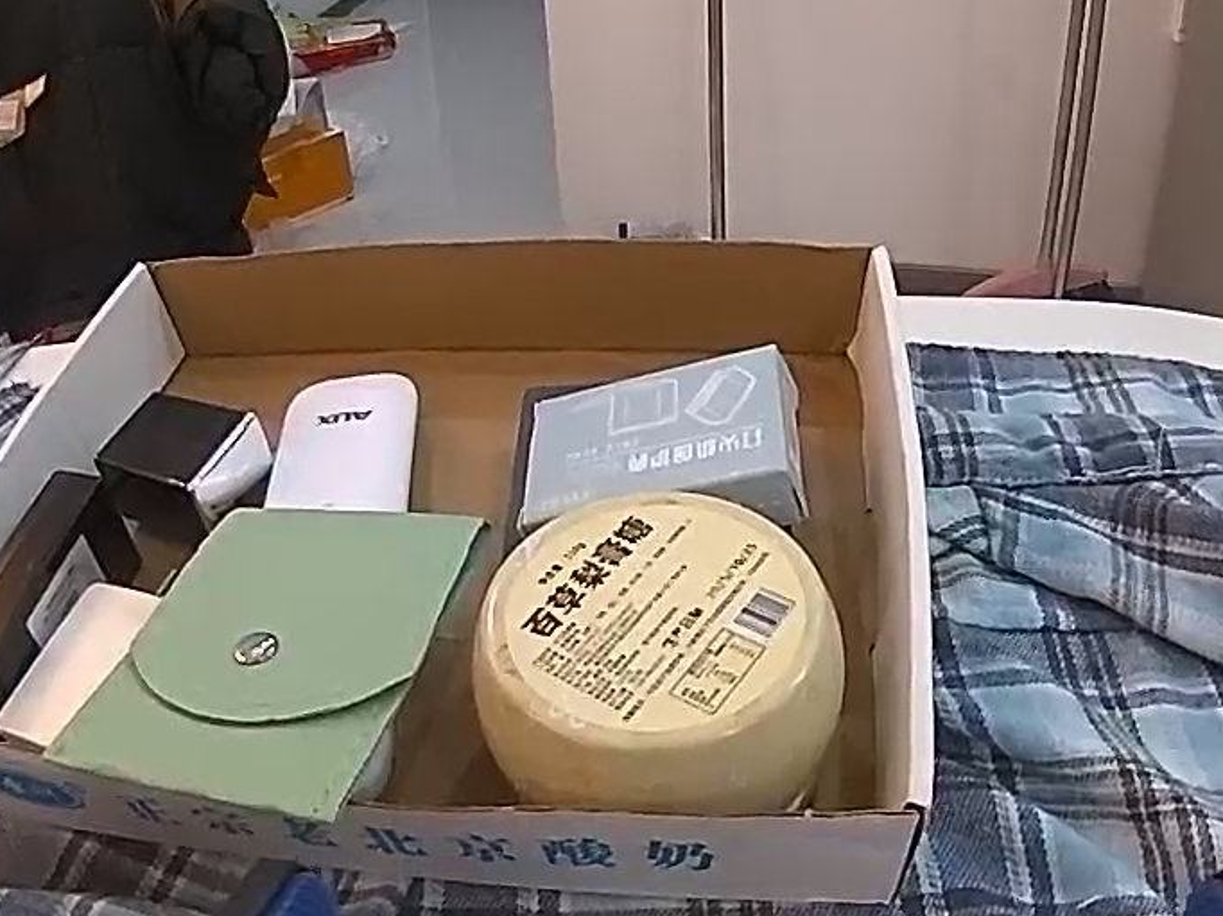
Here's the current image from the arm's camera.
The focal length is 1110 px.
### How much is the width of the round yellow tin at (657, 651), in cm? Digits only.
6.9

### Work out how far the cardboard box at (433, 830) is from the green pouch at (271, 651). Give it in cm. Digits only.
5.3

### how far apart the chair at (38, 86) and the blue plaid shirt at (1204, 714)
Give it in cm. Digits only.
141.4

